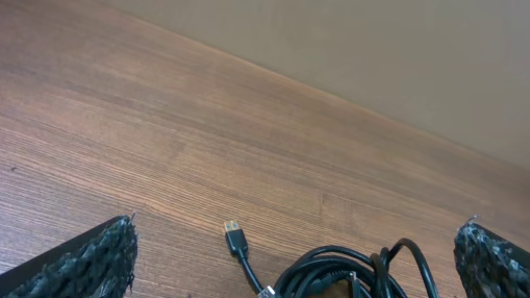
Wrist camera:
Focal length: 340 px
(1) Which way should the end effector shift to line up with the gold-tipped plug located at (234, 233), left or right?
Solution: left
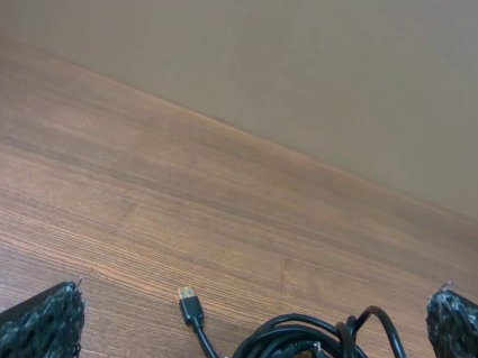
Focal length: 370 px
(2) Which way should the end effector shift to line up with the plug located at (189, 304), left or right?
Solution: left
